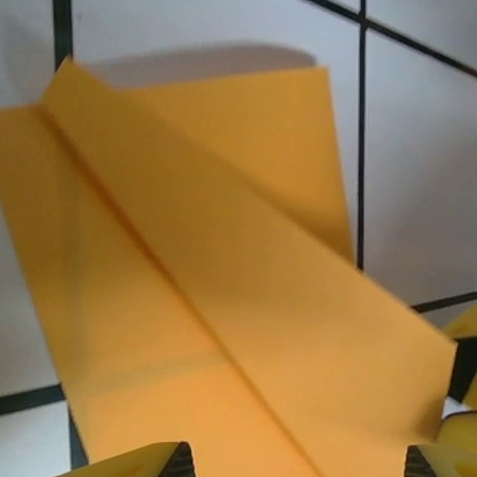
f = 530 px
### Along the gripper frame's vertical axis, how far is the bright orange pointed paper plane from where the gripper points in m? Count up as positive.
0.003

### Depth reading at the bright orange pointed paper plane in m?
0.133

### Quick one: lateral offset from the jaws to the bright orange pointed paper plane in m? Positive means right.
-0.022

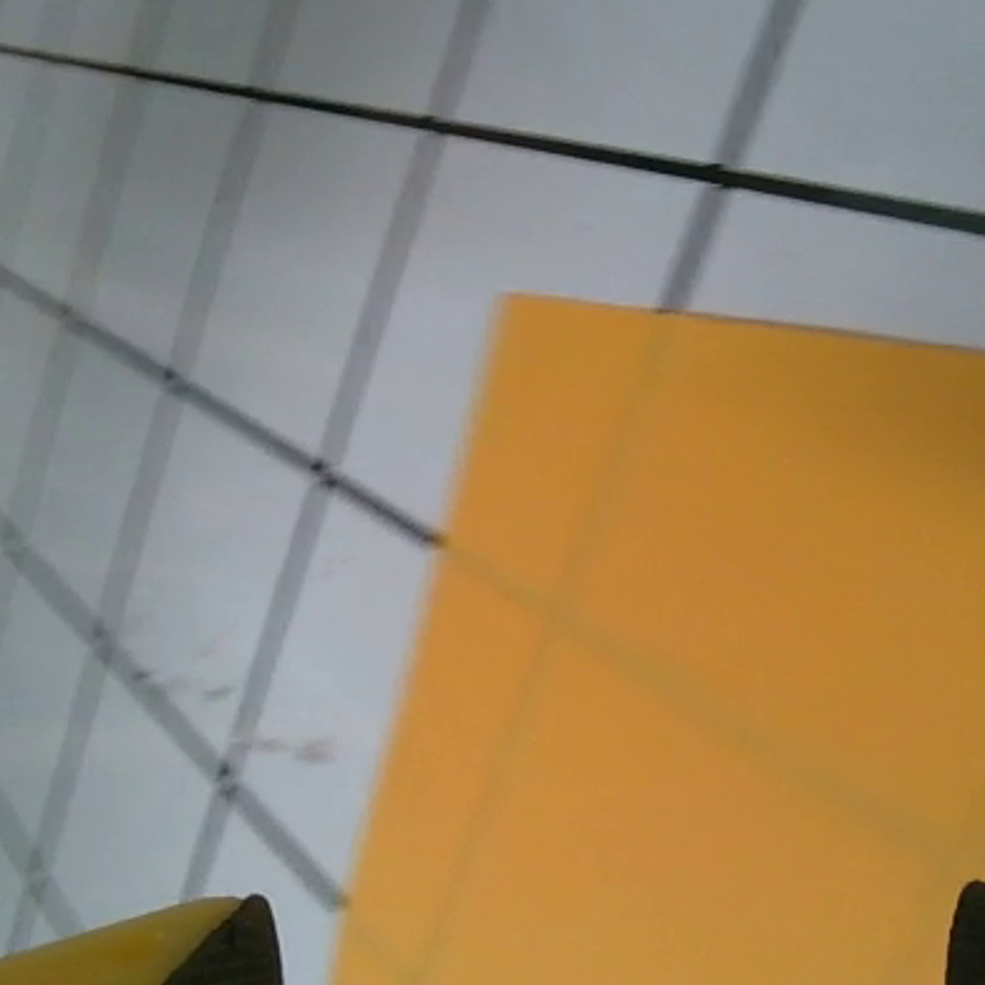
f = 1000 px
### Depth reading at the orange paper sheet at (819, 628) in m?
0.182

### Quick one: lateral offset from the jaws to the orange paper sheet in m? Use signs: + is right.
0.039

